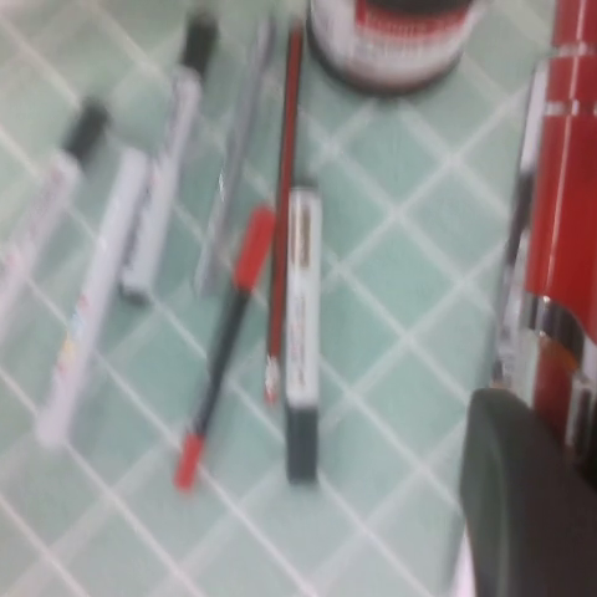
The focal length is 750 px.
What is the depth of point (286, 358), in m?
0.380
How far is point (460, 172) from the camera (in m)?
0.399
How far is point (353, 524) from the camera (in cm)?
37.0
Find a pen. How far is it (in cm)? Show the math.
Location: (256, 245)
Endpoints: (181, 490), (268, 208)
Size in pixels = √((268 - 181)² + (490 - 208)²) = 295 px
Physical size ≈ 14.9 cm
Distance from the camera = focal length · physical size / size in pixels = 750 · 14.9 / 295 = 37.9 cm
